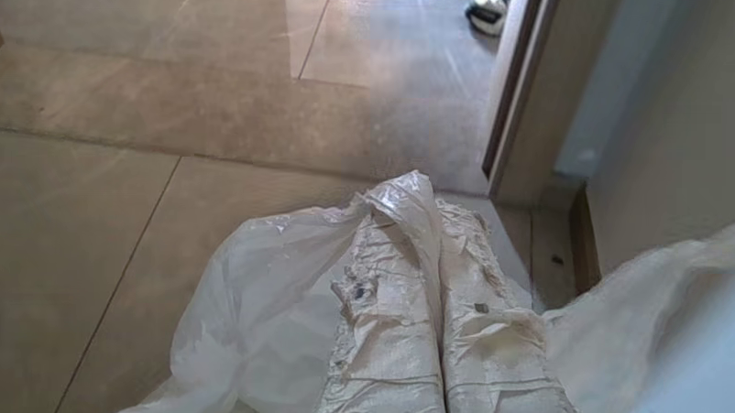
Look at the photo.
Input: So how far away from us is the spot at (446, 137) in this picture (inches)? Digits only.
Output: 43.9
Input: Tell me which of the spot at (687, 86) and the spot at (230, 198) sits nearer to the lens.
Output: spot at (687, 86)
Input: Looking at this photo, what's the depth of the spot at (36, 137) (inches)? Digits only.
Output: 41.8
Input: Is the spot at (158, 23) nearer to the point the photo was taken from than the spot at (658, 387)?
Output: No
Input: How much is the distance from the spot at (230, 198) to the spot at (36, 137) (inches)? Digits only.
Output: 15.0
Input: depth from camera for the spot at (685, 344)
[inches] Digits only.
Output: 22.8
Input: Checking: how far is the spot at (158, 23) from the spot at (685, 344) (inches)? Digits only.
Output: 46.9
